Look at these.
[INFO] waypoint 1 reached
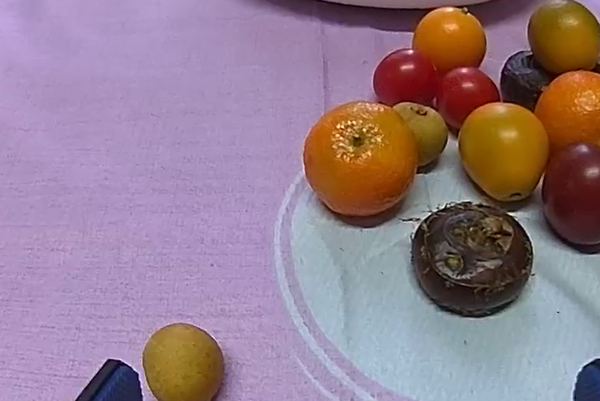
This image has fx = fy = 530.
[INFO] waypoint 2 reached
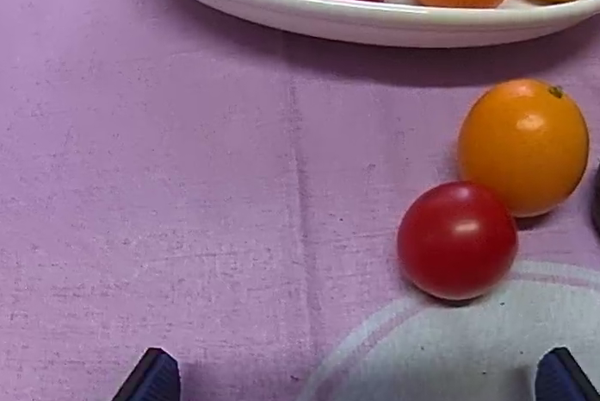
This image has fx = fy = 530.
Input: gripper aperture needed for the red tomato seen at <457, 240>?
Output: Approximately 29 millimeters.
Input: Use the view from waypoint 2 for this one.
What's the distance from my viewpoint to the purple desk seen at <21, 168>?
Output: Approximately 153 millimeters.
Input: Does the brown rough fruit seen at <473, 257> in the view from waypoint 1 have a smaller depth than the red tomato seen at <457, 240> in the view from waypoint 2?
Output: No.
